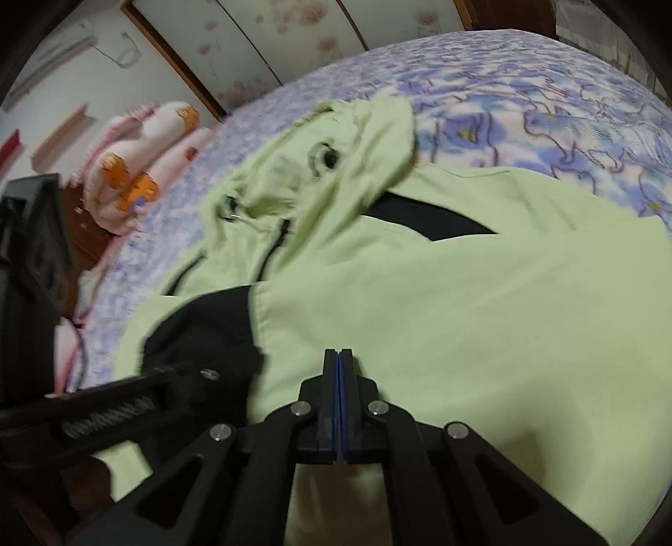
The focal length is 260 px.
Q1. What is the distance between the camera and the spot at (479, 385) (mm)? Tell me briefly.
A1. The scene depth at the spot at (479, 385) is 91 mm.

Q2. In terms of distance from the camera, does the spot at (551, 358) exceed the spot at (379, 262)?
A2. No

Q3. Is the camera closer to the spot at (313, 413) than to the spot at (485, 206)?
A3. Yes

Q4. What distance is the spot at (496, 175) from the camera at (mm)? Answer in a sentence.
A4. The camera's distance to the spot at (496, 175) comes out to 137 mm.

